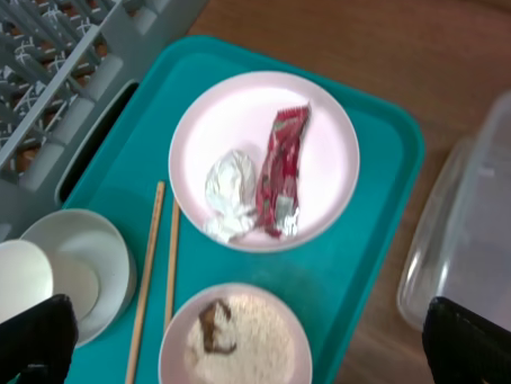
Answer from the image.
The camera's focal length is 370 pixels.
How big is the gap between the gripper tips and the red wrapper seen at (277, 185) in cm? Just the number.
25.7
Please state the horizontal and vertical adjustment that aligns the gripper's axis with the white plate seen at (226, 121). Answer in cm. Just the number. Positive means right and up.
-2.4, -2.9
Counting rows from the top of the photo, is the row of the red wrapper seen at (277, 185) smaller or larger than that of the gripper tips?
smaller
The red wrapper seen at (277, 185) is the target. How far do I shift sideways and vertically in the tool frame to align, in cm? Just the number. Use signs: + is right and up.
2.6, -7.6
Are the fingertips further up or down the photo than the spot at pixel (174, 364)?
up
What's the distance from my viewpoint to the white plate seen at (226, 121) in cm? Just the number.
37.9
